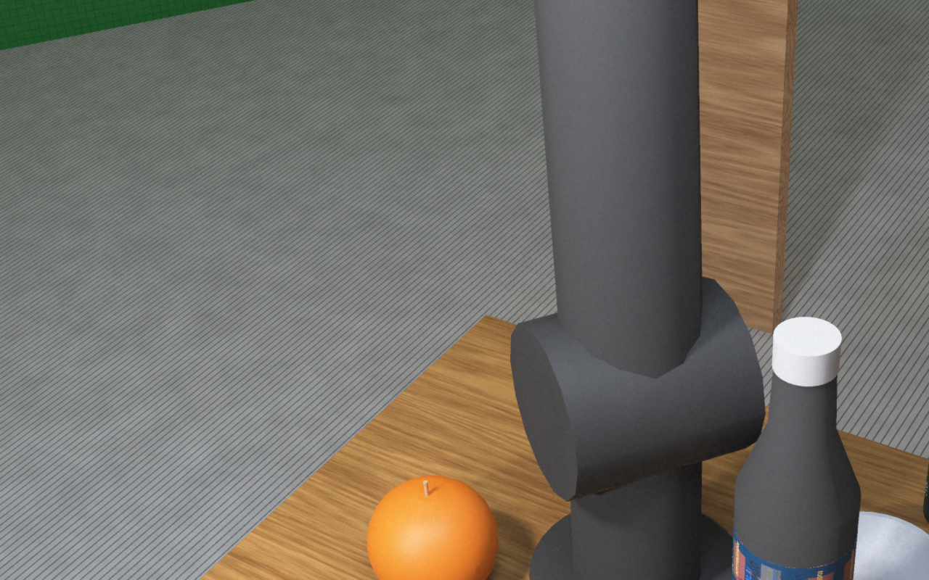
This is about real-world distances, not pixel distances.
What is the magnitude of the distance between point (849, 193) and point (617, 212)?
6.230 feet

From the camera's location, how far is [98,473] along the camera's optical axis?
78.95 inches

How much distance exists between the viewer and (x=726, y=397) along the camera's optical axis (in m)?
0.707

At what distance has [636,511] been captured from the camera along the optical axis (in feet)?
2.440

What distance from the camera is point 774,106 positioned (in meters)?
1.938

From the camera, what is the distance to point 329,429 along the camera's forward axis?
204.5 cm

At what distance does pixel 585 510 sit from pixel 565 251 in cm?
15.8

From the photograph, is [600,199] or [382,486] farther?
[382,486]

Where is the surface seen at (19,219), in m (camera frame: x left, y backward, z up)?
(0.803, -2.612, 0.128)

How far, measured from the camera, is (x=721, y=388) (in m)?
0.705

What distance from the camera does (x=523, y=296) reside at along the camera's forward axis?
2278 millimetres

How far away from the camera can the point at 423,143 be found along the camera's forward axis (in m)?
2.724

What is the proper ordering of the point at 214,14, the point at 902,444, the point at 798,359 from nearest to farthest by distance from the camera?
the point at 798,359, the point at 902,444, the point at 214,14

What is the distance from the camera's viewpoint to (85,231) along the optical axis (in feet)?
8.388

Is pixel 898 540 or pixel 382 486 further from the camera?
pixel 382 486

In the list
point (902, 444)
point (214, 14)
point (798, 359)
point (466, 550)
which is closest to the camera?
point (798, 359)

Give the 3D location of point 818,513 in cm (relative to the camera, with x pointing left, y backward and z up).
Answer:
(-16.6, -67.9, -10.5)

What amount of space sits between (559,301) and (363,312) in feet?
5.187

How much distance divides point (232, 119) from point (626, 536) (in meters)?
2.234

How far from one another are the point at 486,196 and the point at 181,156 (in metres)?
0.625

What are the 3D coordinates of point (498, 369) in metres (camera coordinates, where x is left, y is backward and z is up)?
(-0.025, -1.033, -0.057)

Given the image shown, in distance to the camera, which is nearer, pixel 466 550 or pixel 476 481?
pixel 466 550

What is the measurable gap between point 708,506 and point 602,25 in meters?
0.395
